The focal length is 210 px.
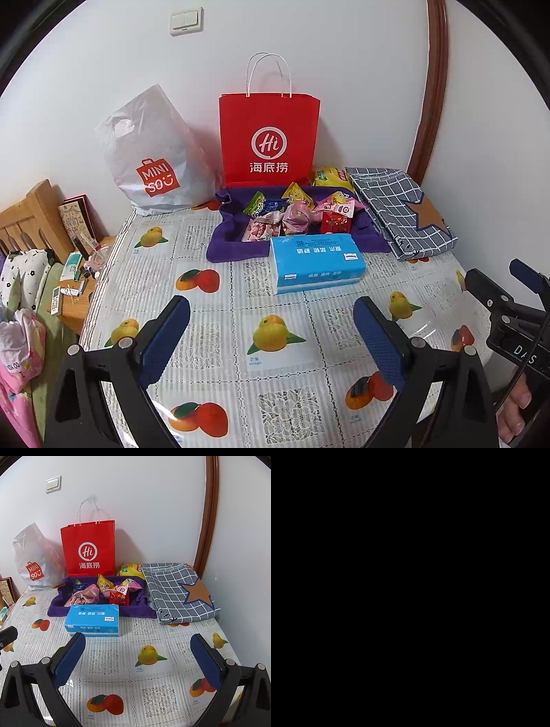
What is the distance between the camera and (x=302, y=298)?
0.345 meters

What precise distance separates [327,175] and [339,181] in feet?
0.124

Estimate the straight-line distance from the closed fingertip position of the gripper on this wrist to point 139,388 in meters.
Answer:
0.097

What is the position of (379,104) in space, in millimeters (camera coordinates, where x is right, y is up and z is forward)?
(347, 435, 510)

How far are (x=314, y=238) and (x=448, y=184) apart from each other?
594 mm

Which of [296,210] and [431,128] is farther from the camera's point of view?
[431,128]

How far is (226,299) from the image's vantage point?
33.6cm

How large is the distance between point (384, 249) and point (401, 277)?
77 mm

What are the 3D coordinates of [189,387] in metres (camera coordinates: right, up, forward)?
(-0.113, -0.204, 0.223)

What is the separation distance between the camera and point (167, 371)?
236mm

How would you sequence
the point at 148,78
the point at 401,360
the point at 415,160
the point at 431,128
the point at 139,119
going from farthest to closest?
the point at 415,160 > the point at 431,128 > the point at 148,78 > the point at 139,119 > the point at 401,360

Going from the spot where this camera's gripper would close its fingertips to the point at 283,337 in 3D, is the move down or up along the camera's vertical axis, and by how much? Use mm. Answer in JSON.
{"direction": "down", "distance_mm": 110}

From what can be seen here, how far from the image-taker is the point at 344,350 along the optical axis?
0.898ft

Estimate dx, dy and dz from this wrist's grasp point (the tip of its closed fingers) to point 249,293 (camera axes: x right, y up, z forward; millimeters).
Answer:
(-38, -57, 218)

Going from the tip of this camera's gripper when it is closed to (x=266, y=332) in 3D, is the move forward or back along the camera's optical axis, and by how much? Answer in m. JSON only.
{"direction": "forward", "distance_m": 0.168}

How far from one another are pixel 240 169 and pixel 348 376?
19.26 inches

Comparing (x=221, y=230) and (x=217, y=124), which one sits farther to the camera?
(x=217, y=124)

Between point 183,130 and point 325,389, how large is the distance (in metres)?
0.546

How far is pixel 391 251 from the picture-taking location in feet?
1.430

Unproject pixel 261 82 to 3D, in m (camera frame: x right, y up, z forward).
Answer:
(-0.026, 0.418, 0.452)

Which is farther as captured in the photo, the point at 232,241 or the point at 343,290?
the point at 232,241

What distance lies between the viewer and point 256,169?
508 millimetres

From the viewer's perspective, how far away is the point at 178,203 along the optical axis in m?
0.490

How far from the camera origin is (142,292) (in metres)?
0.329

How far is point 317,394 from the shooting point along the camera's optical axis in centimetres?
22.7

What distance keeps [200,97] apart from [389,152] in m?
0.646

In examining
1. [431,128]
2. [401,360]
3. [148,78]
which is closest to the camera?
[401,360]
